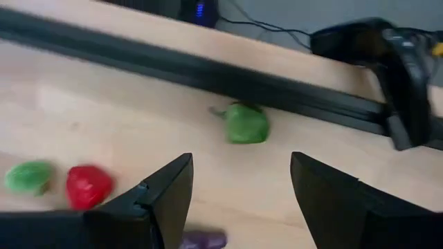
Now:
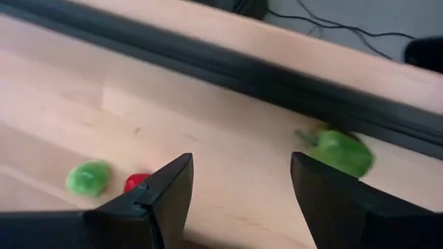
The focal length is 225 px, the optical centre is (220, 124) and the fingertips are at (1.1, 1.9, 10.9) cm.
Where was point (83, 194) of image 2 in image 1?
[23, 192]
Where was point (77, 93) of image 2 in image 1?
[9, 95]
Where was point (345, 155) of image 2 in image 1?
[246, 122]
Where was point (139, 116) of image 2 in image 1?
[77, 112]
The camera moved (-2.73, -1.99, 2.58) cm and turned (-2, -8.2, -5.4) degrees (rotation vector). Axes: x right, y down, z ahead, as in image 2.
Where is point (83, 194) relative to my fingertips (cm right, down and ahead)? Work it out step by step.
Match in image 1: (23, 192)
Lens distortion: small
Corrected for the turn = (23, 192) rotated by (2, 8.2, 5.4) degrees = (71, 162)
Shift in y = 162 - 194 = -32 px
Pixels from centre = 162 - 124 = 38 px
Depth = (focal length * move down - pixels from centre * move ahead) / shift = (225 * (-1.99) - 38 * 2.58) / (-32) = (-447.75 - 98.04) / (-32) = -545.79 / (-32) = 17.1 cm
Right of the camera = (x - centre x) * depth / focal length = (83 - 220) * 17.1 / 225 = -10.4 cm
Down from the camera = (y - centre y) * depth / focal length = (194 - 124) * 17.1 / 225 = 5.3 cm
Offset = (right, down, depth) - fingertips = (-10.4, 5.3, 17.1) - (1.1, 1.9, 10.9) = (-11.5, 3.4, 6.2) cm
Between the fingers? no
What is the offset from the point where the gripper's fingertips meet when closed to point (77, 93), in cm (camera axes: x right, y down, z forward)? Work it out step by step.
Match in image 1: (9, 95)
Lens distortion: small
Corrected for the turn = (9, 95) rotated by (2, 8.2, 5.4) degrees = (65, 74)
Shift in y = 74 - 93 = -19 px
Pixels from centre = 74 - 124 = -50 px
Depth = (focal length * move down - pixels from centre * move ahead) / shift = (225 * (-1.99) - (-50) * 2.58) / (-19) = (-447.75 - (-129)) / (-19) = -318.75 / (-19) = 16.8 cm
Right of the camera = (x - centre x) * depth / focal length = (77 - 220) * 16.8 / 225 = -10.7 cm
Down from the camera = (y - centre y) * depth / focal length = (93 - 124) * 16.8 / 225 = -2.3 cm
Offset = (right, down, depth) - fingertips = (-10.7, -2.3, 16.8) - (1.1, 1.9, 10.9) = (-11.8, -4.2, 5.9) cm
Between the fingers? no
